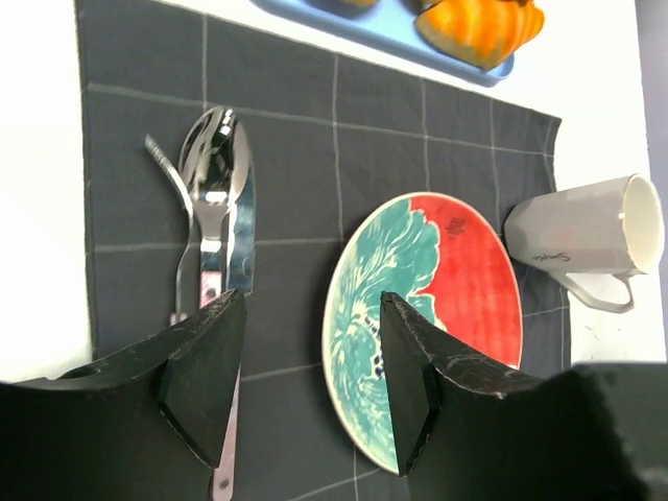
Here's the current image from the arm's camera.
- the blue tray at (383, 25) side relative to gripper (left/right): right
- TCP approach distance the orange croissant at (478, 31) (inches): 11.5
- the orange croissant at (478, 31) side-to-side offset from the fingertips (inches; count right as positive): 5.3
- the plate at (425, 247) lateral offset from jaws (inches; count right as positive): 3.4
- depth reading for the plate at (425, 247) (inches): 13.2
